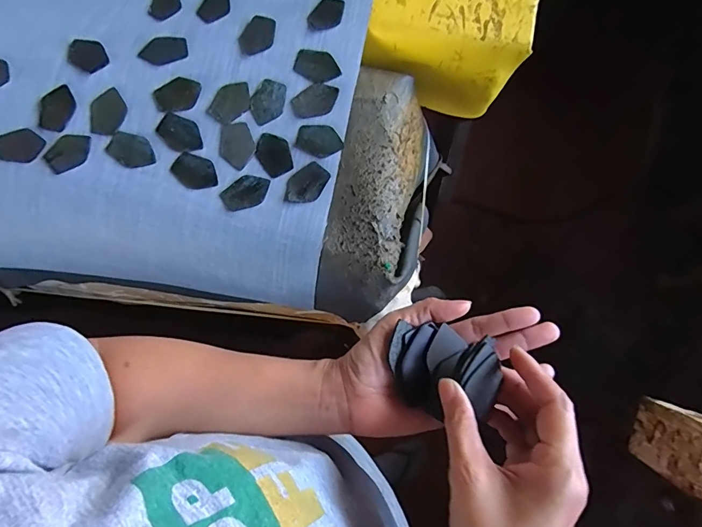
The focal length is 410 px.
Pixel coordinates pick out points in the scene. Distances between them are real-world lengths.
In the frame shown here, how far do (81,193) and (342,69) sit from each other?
33.1 cm

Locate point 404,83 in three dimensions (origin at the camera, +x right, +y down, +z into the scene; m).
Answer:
(0.066, -0.223, 0.507)

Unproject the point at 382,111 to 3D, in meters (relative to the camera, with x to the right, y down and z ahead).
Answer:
(0.037, -0.179, 0.483)

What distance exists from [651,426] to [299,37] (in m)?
0.514

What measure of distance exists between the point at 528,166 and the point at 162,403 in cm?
125.8

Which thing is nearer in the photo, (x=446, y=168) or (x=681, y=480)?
(x=681, y=480)

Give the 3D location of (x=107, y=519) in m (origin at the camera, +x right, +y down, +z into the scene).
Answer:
(-0.094, 0.099, 0.159)

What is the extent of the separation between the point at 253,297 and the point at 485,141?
3.475 feet

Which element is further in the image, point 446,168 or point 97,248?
point 446,168

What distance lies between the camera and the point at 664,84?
1.026m

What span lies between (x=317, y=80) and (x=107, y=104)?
0.244m

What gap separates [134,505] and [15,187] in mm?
459

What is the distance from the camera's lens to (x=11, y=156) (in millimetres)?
466

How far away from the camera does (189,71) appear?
1.579 ft

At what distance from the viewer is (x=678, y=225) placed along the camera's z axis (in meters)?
1.005

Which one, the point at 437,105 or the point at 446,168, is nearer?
the point at 437,105

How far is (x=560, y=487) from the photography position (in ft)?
0.692

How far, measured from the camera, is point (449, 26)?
0.491 m

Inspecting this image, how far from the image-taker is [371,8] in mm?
506

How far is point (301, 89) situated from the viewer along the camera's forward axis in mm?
487

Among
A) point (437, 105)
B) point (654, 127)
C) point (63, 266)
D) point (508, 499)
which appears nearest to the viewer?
point (508, 499)

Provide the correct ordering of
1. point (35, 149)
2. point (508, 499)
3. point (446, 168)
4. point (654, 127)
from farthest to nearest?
point (654, 127), point (446, 168), point (35, 149), point (508, 499)

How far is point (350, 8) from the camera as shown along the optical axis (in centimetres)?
50.8
